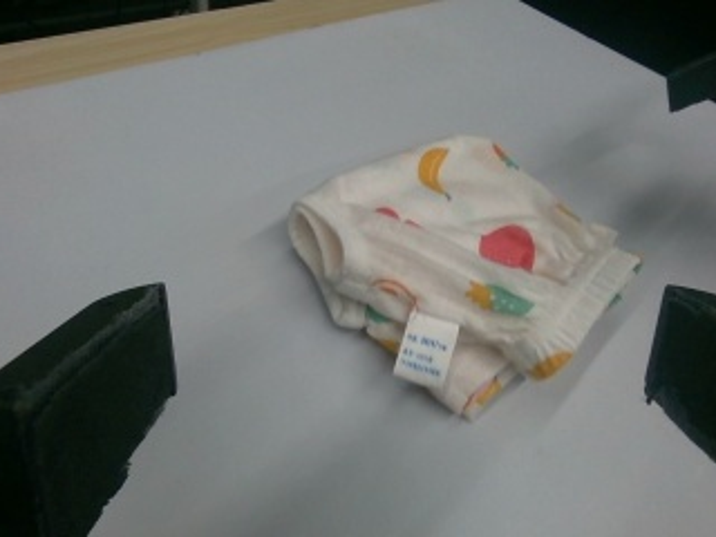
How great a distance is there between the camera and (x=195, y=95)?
1.042 ft

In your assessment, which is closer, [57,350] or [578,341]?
[57,350]

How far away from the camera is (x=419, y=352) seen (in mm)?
192

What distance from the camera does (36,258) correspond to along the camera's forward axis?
21.6 centimetres

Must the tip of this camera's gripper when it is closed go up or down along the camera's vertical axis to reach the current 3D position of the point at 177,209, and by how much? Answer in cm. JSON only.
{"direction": "up", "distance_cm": 3.8}

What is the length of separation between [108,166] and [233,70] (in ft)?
0.421

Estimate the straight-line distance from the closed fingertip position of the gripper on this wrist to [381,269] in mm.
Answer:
89

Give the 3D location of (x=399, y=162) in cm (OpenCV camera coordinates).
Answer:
(2.3, -5.9, 27.1)

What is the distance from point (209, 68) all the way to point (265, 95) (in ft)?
0.156

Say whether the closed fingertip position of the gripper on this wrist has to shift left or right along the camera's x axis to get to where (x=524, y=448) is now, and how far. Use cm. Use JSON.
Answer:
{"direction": "right", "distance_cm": 5.6}

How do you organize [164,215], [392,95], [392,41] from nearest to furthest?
[164,215]
[392,95]
[392,41]

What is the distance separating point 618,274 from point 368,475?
0.146m

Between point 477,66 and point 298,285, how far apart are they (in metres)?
0.298

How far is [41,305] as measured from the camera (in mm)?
201

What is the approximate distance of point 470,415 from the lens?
197mm

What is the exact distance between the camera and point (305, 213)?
0.727 ft

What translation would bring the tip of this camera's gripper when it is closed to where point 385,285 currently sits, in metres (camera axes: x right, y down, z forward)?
(0.000, -0.001, 0.088)

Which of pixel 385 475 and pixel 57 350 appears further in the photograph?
pixel 385 475

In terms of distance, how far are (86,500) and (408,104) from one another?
339 mm

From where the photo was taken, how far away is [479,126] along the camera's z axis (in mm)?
355

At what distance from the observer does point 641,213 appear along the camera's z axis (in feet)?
1.047

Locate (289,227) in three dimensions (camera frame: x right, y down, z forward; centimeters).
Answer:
(-3.2, -2.0, 23.0)

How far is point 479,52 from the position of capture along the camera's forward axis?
0.440 metres

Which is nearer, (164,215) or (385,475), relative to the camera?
(385,475)

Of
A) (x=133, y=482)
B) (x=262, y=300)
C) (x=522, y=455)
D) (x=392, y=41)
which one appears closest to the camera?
(x=133, y=482)

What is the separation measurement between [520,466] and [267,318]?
120 millimetres

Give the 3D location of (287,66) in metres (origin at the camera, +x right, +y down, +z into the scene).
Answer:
(-0.052, -0.151, 0.363)
